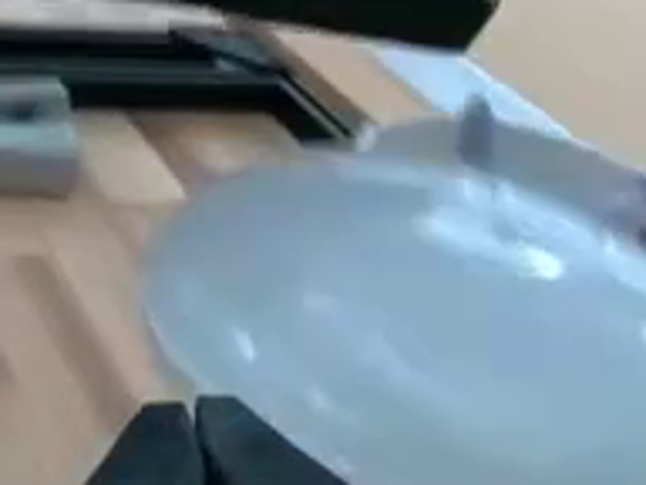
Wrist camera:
### I'd like the distance from the camera to the spot at pixel column 52, row 149. Answer in mm. Leave out the unit.
497

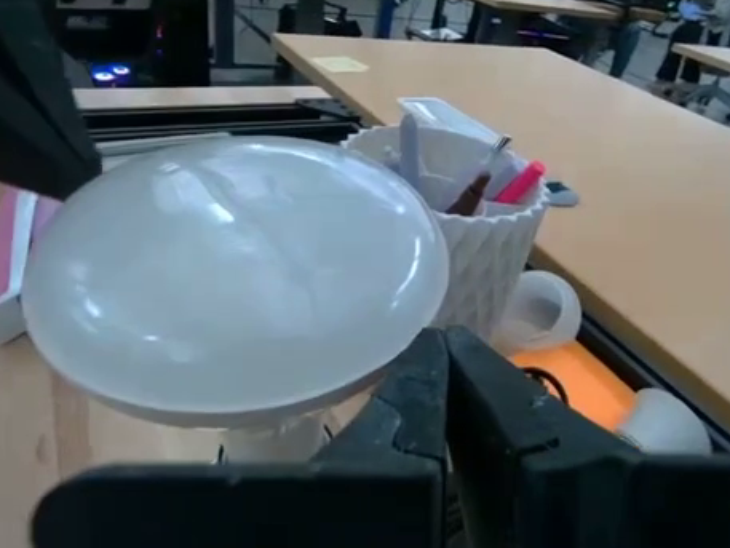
### I'd like the distance from the camera to the spot at pixel column 638, row 401. Answer in mm. Leave out the unit.
284

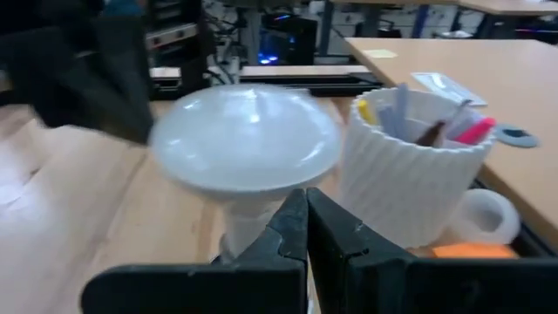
### I'd like the distance from the camera to the spot at pixel column 81, row 36. Answer in mm. Leave out the unit.
163

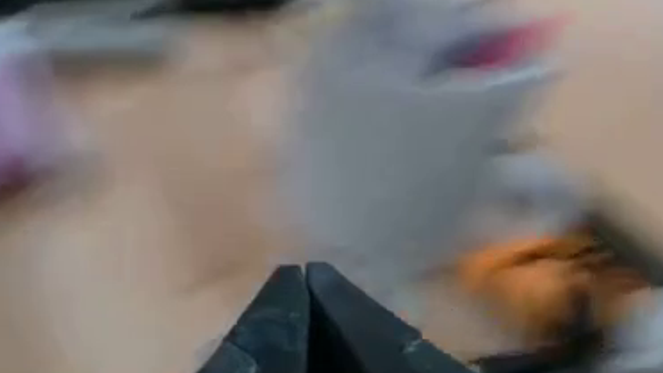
### I'd like the distance from the camera to the spot at pixel column 56, row 297. Answer in mm. Leave out the unit.
282

